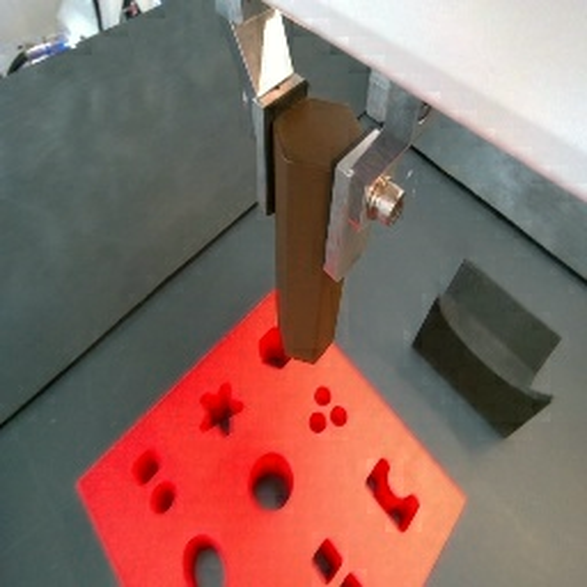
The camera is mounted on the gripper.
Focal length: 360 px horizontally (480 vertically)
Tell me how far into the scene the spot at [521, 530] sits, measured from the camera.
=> Roughly 33.7cm.
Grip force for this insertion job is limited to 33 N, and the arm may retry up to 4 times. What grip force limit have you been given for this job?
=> The grip force limit is 33 N.
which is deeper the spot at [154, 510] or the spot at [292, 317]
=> The spot at [154, 510].
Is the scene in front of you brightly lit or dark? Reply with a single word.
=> Bright
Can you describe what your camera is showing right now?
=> A gripper is holding a brown, many-sided peg above a red board with variously shaped holes, with a dark curved block lying on the grey surface to the right.
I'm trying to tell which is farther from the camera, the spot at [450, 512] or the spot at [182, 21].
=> The spot at [182, 21].
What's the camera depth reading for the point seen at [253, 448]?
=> Roughly 30.9cm.
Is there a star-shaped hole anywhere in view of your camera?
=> Yes, there is one.
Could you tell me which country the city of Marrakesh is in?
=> Morocco
